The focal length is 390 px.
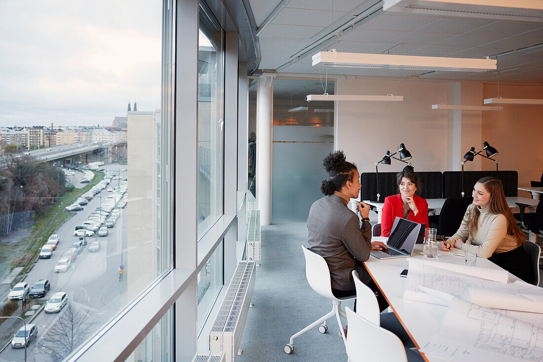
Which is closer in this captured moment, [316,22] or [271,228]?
[316,22]

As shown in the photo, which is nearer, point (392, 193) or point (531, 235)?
point (531, 235)

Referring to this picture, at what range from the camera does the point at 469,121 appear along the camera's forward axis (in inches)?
321

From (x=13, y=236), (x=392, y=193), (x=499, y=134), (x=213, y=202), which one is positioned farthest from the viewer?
(x=499, y=134)

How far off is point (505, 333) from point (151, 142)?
176 cm

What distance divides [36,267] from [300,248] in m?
5.19

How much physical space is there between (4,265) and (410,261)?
6.73 feet

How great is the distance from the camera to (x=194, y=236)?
7.48 feet

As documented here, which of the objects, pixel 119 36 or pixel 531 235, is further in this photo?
pixel 531 235

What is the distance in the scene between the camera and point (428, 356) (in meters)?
1.38

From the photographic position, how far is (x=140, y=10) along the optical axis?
1833mm

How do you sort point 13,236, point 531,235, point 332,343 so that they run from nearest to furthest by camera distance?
point 13,236 < point 332,343 < point 531,235

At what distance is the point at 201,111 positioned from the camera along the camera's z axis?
3361 mm

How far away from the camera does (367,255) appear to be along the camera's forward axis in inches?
102

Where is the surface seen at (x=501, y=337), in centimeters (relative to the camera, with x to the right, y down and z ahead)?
(85, 58, 143)

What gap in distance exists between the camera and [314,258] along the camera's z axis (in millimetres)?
2689

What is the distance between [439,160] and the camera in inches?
332

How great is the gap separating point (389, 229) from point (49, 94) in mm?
2926

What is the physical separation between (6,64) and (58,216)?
1.42 ft

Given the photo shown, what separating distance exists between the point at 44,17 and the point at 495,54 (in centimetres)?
662

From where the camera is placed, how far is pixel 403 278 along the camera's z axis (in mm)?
2266

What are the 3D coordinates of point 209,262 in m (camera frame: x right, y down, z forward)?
(-0.57, 0.74, 3.55)

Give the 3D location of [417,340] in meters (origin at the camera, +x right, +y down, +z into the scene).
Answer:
(0.57, 0.62, 1.52)
